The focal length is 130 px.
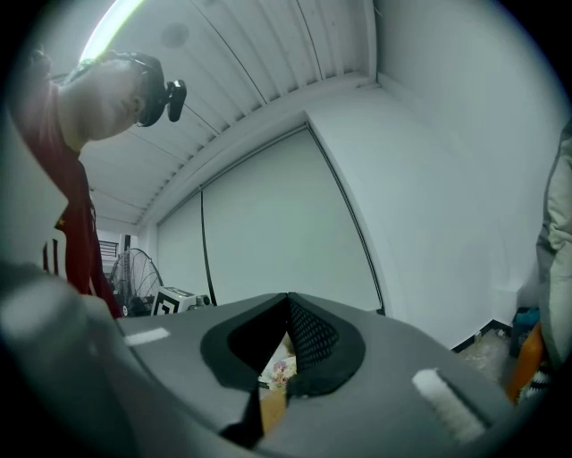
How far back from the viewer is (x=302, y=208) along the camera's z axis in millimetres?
1191

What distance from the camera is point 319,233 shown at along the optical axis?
43.22 inches

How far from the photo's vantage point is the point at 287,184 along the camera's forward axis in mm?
1297

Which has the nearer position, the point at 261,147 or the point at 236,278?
the point at 236,278

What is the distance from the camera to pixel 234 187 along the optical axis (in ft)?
5.092

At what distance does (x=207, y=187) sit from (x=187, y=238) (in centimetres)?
82.3

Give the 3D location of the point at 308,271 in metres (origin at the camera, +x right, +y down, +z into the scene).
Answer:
(0.169, 0.373, 1.064)

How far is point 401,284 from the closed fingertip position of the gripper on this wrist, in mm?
948

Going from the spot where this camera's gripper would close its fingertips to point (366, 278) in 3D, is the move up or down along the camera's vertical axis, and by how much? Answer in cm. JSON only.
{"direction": "down", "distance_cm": 34.7}

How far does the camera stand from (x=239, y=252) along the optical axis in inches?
52.71

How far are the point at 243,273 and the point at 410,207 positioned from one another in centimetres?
150.7

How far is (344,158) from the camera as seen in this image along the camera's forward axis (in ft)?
3.091

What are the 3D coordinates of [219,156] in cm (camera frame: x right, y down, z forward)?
(-87.5, -87.9, 149.5)

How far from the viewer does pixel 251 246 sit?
4.263ft

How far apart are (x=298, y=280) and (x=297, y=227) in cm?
45.3

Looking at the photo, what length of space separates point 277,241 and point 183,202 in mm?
1937

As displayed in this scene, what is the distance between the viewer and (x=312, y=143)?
51.08 inches

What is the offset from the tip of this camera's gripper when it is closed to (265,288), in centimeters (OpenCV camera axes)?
(-19.8, 52.1, 105.5)

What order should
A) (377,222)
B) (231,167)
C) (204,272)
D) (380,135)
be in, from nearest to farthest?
(377,222) < (380,135) < (204,272) < (231,167)

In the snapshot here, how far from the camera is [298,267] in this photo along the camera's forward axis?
3.603 ft

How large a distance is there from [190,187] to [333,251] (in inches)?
86.11

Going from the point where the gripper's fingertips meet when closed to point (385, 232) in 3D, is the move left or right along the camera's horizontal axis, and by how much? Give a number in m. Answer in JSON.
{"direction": "right", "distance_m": 0.631}

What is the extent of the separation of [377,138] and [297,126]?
92.7cm

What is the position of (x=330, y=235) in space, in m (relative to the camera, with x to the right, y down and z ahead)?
(0.342, 0.079, 1.063)

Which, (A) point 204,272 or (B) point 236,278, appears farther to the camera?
(A) point 204,272

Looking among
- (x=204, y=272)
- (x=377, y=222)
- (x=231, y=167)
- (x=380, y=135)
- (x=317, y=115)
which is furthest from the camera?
(x=231, y=167)

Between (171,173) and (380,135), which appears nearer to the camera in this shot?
(380,135)
